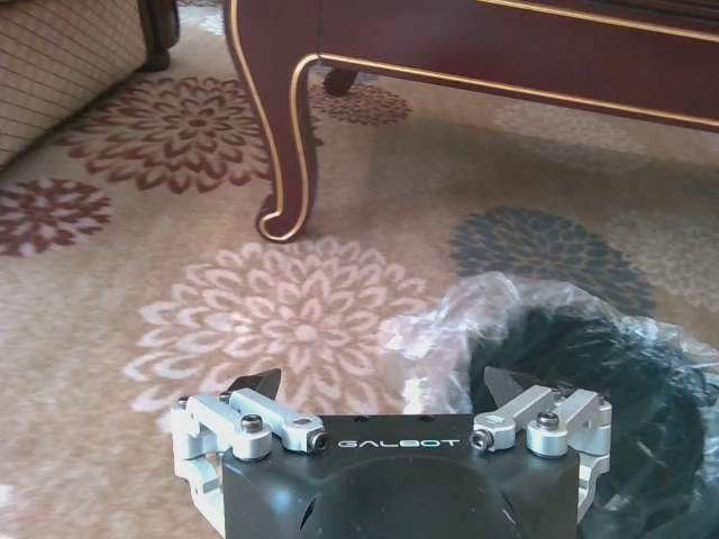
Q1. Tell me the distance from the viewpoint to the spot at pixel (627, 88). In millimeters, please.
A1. approximately 523 millimeters

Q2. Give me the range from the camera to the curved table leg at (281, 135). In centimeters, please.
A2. approximately 60.9 centimeters

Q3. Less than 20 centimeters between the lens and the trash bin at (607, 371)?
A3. no

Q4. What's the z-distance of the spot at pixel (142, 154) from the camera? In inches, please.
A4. approximately 34.1 inches

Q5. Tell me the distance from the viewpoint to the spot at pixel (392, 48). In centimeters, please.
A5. approximately 51.8 centimeters

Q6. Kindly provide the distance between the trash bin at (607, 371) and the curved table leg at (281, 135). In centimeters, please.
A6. approximately 48.4 centimeters

